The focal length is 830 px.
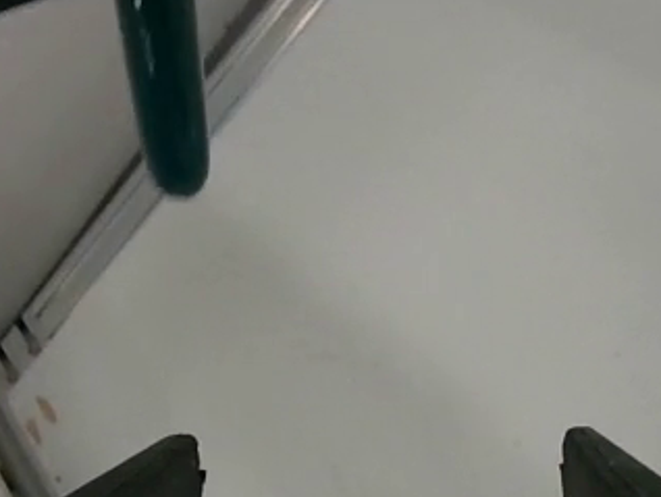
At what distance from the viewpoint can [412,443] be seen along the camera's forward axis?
0.441m

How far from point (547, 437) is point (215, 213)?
0.292 m

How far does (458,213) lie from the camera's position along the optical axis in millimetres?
481

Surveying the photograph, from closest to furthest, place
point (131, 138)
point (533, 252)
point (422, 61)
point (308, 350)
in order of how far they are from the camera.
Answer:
point (533, 252) < point (308, 350) < point (422, 61) < point (131, 138)

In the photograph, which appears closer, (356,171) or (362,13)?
(356,171)

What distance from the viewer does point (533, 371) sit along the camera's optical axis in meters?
0.419

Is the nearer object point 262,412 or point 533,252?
point 533,252

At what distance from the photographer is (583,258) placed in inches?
16.85

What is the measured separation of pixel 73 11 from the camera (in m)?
0.648

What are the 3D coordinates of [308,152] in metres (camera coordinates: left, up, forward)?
(0.013, 0.063, 0.562)

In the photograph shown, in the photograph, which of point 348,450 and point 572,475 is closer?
point 572,475

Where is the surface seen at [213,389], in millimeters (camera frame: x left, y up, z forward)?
(75, -91, 532)

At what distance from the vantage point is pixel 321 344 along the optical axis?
0.499m

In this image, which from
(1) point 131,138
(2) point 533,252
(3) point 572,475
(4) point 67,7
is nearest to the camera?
(3) point 572,475

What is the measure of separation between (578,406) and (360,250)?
17.2cm

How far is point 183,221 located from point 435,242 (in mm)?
205

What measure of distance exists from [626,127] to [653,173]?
1.30 inches

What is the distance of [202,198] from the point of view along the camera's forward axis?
60.1cm

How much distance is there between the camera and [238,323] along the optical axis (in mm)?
541

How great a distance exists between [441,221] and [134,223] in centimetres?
25.8

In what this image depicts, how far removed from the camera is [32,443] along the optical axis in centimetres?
60.4

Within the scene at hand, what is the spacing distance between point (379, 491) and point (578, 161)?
0.213 m

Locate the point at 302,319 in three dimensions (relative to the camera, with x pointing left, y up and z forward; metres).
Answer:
(0.017, -0.044, 0.514)
